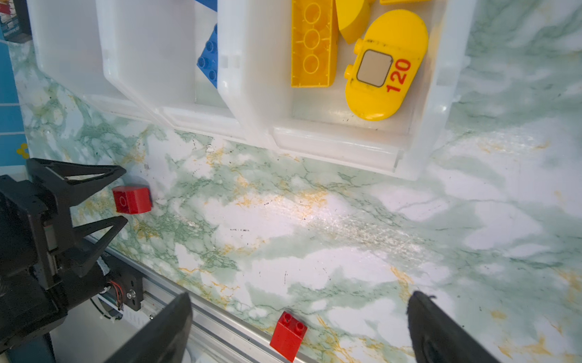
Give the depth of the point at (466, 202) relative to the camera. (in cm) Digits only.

17.0

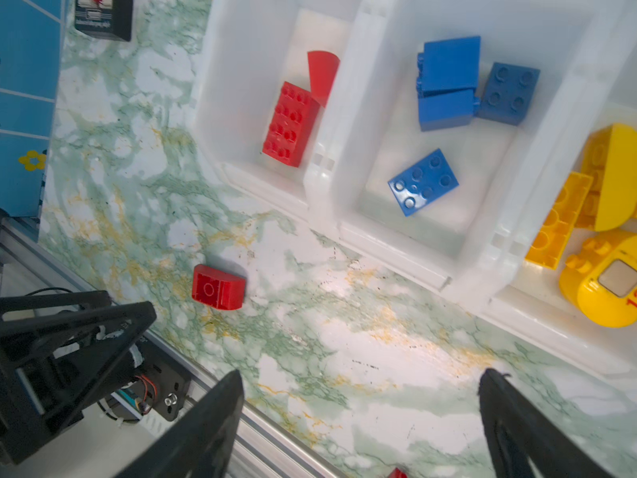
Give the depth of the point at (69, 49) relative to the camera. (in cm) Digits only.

40.2

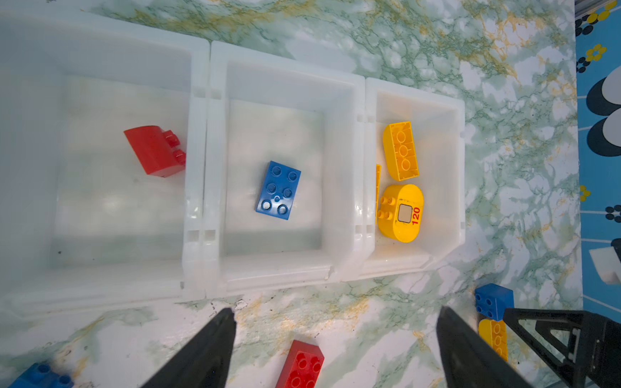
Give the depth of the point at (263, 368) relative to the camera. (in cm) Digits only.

25.7

